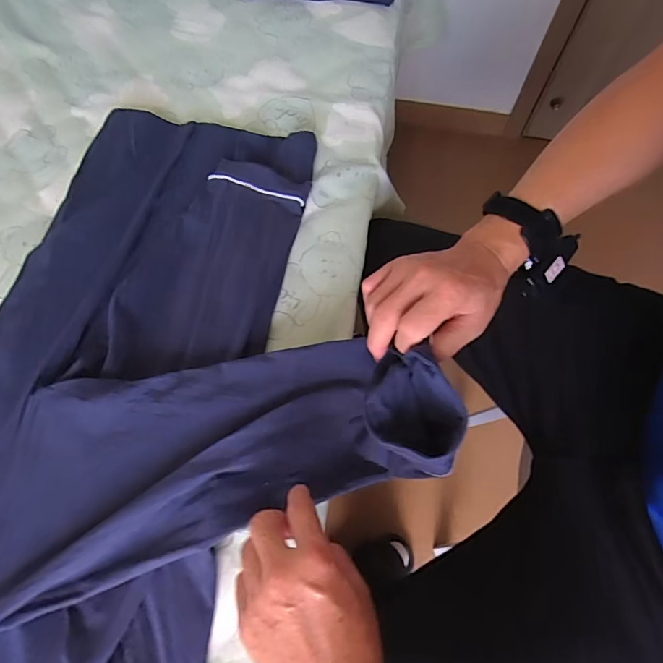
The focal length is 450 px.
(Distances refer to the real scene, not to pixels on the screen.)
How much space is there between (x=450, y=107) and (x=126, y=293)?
126.5 cm

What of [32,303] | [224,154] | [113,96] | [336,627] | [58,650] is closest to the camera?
[336,627]

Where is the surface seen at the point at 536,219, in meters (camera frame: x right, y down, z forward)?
(0.186, -0.103, 0.394)

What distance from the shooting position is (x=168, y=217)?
21.76 inches

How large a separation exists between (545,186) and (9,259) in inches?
24.18

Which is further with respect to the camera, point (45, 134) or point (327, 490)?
point (45, 134)

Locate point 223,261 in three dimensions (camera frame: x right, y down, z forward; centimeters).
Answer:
(-12.7, -8.7, 53.7)

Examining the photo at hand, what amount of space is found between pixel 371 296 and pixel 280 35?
57.2cm

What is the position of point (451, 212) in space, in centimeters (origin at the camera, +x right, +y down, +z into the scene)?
(44.7, -44.6, 162.4)

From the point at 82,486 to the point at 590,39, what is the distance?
1589 mm

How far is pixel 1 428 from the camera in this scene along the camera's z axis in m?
0.46

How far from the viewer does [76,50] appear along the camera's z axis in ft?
2.34

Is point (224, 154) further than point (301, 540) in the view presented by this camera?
Yes

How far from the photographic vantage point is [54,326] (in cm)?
49.3

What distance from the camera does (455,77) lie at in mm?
1266

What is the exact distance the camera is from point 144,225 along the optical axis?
549mm

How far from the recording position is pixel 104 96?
0.67m

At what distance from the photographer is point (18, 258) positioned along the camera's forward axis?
558mm

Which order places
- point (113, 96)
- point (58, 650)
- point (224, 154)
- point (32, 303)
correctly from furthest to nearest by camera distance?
point (113, 96), point (224, 154), point (32, 303), point (58, 650)

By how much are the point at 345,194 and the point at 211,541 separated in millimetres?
431

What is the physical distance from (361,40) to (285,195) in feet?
1.22

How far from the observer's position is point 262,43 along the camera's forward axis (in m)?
0.71

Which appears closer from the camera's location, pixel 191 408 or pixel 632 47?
pixel 191 408
